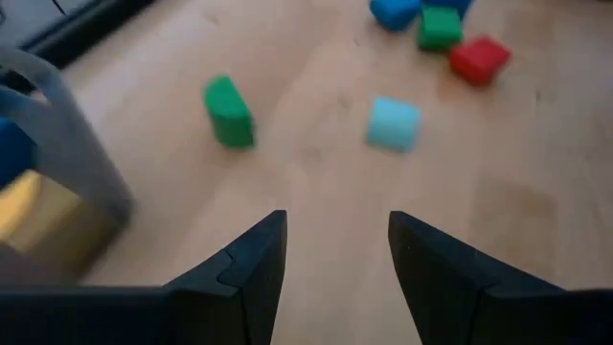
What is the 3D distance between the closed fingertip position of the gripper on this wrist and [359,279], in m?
0.06

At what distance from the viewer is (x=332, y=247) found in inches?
6.59

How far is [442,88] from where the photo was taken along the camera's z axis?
240 millimetres

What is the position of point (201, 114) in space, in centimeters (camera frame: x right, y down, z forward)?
(-7.4, -4.2, 21.4)

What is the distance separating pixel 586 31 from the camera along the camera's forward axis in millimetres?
292

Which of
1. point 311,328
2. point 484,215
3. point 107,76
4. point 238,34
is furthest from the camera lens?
point 238,34

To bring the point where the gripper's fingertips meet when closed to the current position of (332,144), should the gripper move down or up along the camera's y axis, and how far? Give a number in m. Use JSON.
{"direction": "up", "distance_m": 0.040}

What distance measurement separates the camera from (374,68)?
0.25 meters

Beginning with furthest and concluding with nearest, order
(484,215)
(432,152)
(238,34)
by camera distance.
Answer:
(238,34), (432,152), (484,215)

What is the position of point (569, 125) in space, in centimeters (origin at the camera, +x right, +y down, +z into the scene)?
(19.2, -3.7, 22.6)

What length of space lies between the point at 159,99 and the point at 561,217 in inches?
10.73

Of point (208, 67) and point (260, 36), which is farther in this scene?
point (260, 36)

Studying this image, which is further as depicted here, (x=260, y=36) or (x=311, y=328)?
(x=260, y=36)

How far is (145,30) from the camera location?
0.26m

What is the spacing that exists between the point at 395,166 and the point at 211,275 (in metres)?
0.16

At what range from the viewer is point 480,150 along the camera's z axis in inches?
8.20

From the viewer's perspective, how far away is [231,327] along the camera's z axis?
0.179 ft

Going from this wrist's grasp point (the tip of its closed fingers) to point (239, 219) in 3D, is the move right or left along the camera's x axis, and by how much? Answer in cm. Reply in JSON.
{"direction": "left", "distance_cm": 4.9}

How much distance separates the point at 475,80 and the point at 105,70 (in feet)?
0.93

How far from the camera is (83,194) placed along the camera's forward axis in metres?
0.14

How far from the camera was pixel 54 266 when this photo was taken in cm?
13.4

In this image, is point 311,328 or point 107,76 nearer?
point 311,328

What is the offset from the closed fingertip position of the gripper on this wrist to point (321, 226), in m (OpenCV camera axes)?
(-0.003, 0.009, 0.064)

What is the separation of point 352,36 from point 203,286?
26.2 cm

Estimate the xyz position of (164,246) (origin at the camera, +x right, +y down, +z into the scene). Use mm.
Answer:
(-76, 37, 163)

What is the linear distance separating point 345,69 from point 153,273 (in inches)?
7.64
